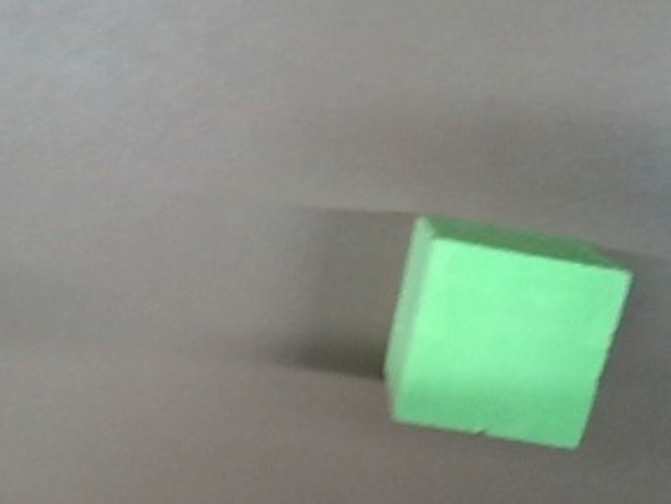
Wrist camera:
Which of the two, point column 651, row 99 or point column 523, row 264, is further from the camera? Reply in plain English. Measured from the camera, the farther of point column 651, row 99 and point column 523, row 264 is point column 651, row 99.
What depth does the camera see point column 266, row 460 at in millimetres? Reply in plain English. Looking through the camera, point column 266, row 460 is about 353 mm away.
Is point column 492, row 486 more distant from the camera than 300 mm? Yes
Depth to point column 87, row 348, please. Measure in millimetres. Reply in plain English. Looking through the camera, point column 87, row 348 is about 343 mm away.
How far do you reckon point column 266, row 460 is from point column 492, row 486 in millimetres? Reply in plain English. Straight-line distance, point column 266, row 460 to point column 492, row 486: 89 mm.
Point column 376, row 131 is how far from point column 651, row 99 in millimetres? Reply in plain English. A string stretched from point column 651, row 99 to point column 376, row 131 would measure 99 mm.
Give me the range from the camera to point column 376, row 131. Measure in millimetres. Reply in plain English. In camera coordinates, point column 376, row 131 has a depth of 331 mm.
